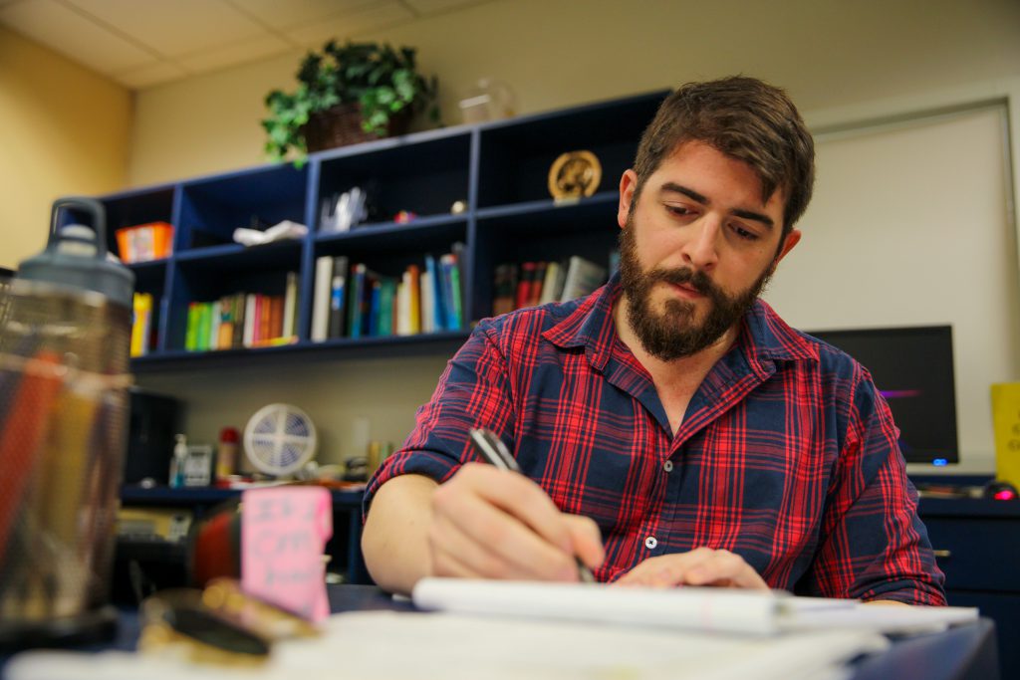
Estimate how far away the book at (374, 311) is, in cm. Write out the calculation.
Edge pixels: (375, 280), (371, 336)
Real span ≈ 21.0 cm
Span in pixels = √((375 - 371)² + (336 - 280)²) = 56 px
Focal length ≈ 850 px
Distance = focal length · real span / span in pixels = 850 · 21.0 / 56 = 318.8 cm
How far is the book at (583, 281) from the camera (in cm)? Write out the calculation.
Edge pixels: (575, 255), (575, 299)
Real span ≈ 14.6 cm
Span in pixels = 299 - 255 = 44 px
Distance = focal length · real span / span in pixels = 850 · 14.6 / 44 = 282.0 cm
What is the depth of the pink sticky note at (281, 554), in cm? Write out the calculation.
Edge pixels: (311, 486), (312, 621)
Real span ≈ 8.0 cm
Span in pixels = √((312 - 311)² + (621 - 486)²) = 135 px
Distance = focal length · real span / span in pixels = 850 · 8.0 / 135 = 50.4 cm
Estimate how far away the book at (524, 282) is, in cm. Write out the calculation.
Edge pixels: (528, 262), (522, 308)
Real span ≈ 16.1 cm
Span in pixels = √((528 - 522)² + (308 - 262)²) = 46 px
Distance = focal length · real span / span in pixels = 850 · 16.1 / 46 = 297.5 cm
